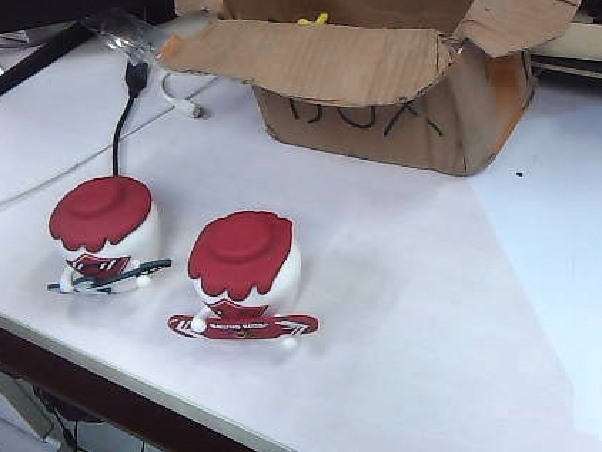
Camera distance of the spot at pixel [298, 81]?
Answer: 40.1 centimetres
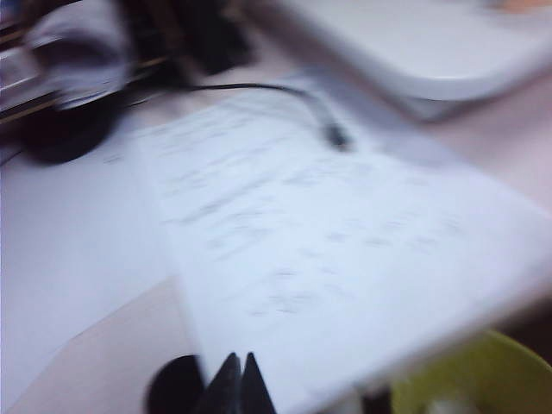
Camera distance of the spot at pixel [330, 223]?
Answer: 26.5 centimetres
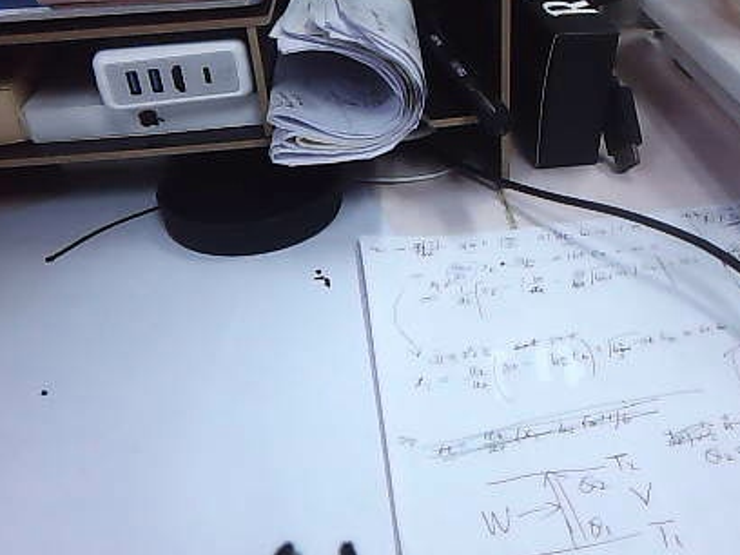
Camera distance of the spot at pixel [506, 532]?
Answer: 27.3 centimetres
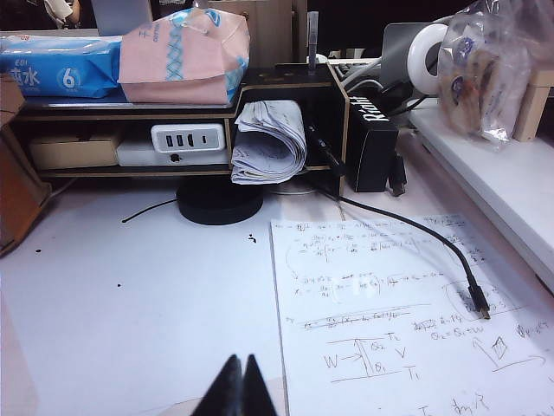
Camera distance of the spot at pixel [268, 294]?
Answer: 33.3 centimetres
